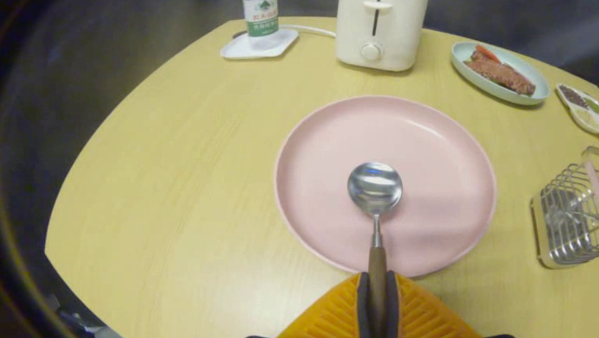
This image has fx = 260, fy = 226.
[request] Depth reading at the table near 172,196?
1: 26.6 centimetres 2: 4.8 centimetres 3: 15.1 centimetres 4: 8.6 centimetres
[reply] 1: 26.6 centimetres
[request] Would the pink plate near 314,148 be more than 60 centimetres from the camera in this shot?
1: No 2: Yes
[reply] 1: No
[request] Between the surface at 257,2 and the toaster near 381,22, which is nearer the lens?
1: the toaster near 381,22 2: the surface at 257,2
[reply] 1: the toaster near 381,22
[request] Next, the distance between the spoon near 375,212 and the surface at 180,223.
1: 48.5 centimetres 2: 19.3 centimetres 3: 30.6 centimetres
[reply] 2: 19.3 centimetres
